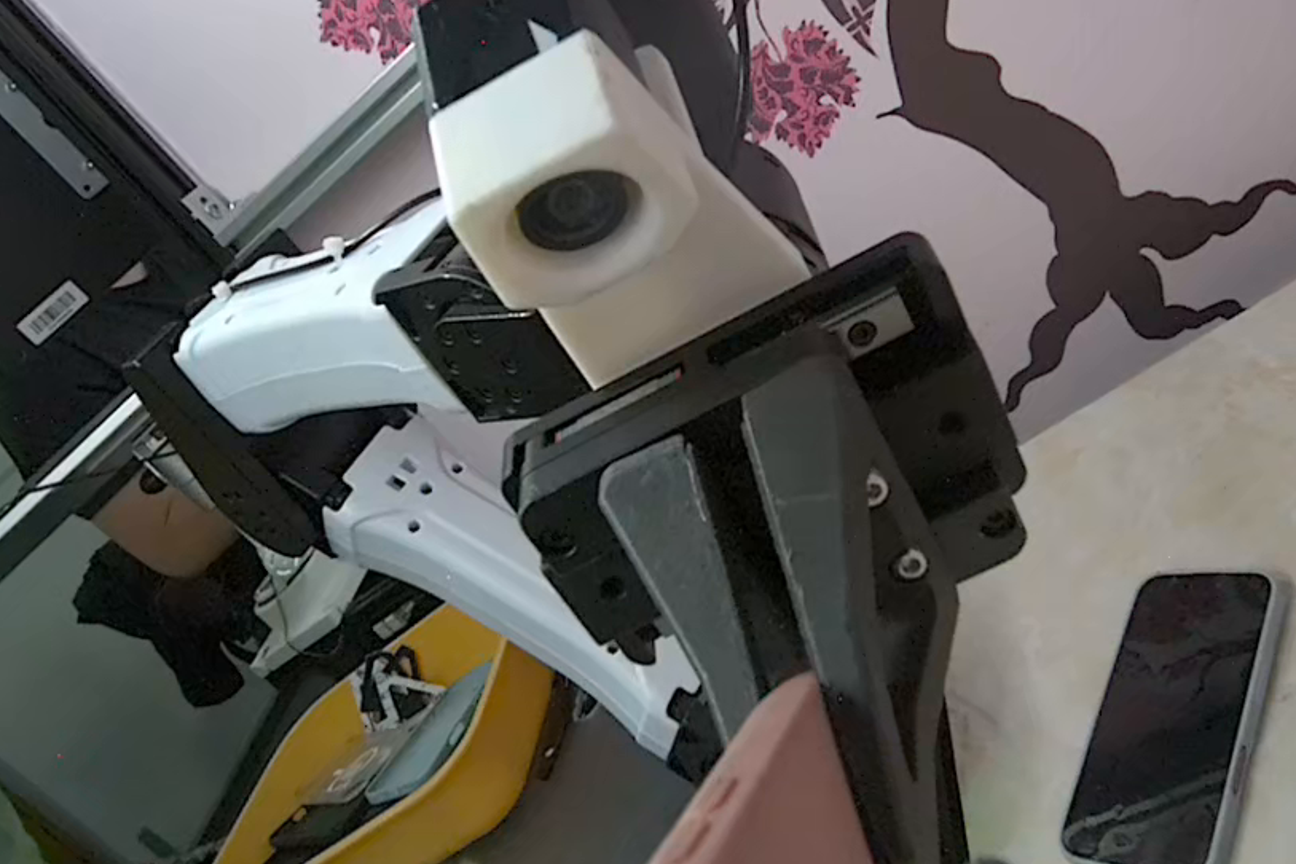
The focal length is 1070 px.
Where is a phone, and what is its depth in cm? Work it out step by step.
Position in the image: (1153, 809)
Edges: (1100, 703), (1254, 741)
Size in pixels = sqrt((1254 - 1100)**2 + (741 - 703)**2) = 159 px
Physical size ~ 7.0 cm
Distance from the camera = focal length * physical size / size in pixels = 1070 * 7.0 / 159 = 47.1 cm
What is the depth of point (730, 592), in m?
0.182
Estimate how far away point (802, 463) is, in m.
0.188
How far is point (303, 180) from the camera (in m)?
0.737
